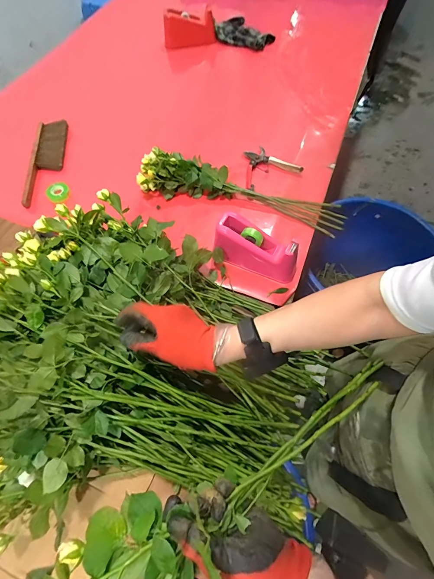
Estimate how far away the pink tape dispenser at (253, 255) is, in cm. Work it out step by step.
Edges: (215, 231), (295, 270)
Physical size across the view: about 20.9 cm
Size in pixels = sqrt((295 - 215)^2 + (270 - 231)^2) = 89 px
Focal length: about 300 px
Distance from the camera = focal length * physical size / size in pixels = 300 * 20.9 / 89 = 70.4 cm
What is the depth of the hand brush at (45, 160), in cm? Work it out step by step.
Edges: (48, 123), (29, 208)
Physical size across the view: about 26.9 cm
Size in pixels = sqrt((48 - 29)^2 + (208 - 123)^2) = 87 px
Distance from the camera = focal length * physical size / size in pixels = 300 * 26.9 / 87 = 92.8 cm
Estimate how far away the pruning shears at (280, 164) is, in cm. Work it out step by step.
Edges: (246, 188), (303, 167)
Physical size across the view: about 17.9 cm
Size in pixels = sqrt((303 - 246)^2 + (188 - 167)^2) = 61 px
Distance from the camera = focal length * physical size / size in pixels = 300 * 17.9 / 61 = 88.0 cm
